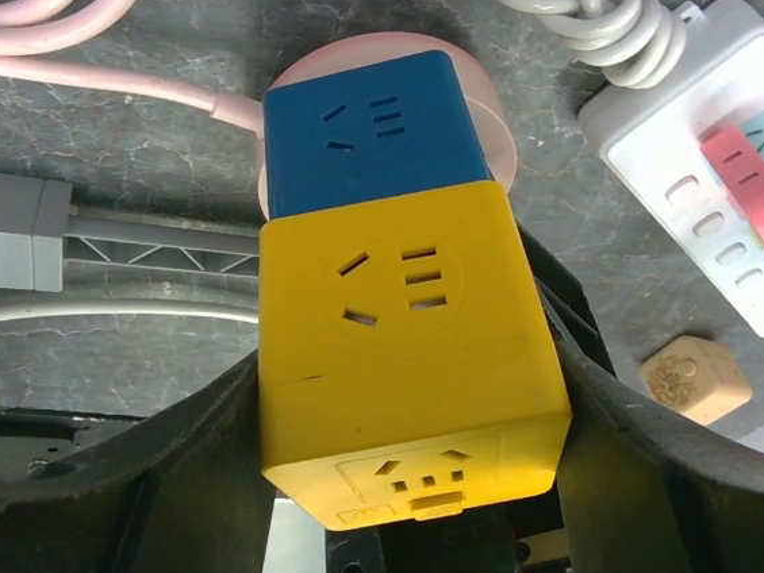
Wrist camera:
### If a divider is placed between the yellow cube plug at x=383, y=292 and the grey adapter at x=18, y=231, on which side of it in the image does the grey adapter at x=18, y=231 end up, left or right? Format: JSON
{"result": "left"}

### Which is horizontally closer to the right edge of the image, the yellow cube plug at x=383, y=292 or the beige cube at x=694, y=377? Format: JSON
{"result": "the beige cube"}

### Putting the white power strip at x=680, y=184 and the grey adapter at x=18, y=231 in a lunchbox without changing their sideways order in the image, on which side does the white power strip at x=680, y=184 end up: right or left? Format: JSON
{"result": "right"}

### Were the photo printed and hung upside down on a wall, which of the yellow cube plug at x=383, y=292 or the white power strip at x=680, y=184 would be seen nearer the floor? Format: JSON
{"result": "the white power strip"}

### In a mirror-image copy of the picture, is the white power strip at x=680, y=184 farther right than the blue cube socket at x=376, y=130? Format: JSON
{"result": "no"}

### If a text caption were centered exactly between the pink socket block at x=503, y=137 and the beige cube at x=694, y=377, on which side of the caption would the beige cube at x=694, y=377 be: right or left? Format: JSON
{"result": "right"}

